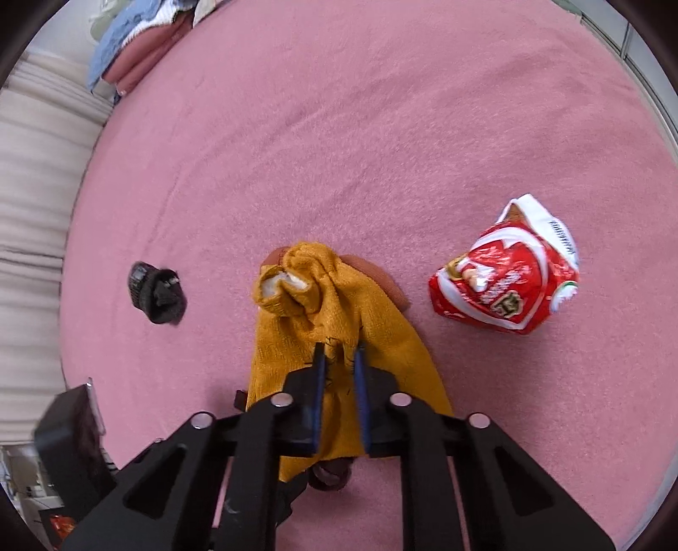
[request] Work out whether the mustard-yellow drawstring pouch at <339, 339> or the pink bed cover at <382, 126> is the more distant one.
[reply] The pink bed cover.
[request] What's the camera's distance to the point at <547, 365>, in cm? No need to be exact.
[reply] Approximately 11 centimetres.
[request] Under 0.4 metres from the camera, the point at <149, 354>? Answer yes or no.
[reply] Yes.
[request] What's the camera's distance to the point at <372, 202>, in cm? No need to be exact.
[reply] Approximately 17 centimetres.
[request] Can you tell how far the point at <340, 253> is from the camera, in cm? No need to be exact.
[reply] Approximately 17 centimetres.
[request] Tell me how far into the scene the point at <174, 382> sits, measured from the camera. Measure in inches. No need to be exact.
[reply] Approximately 9 inches.
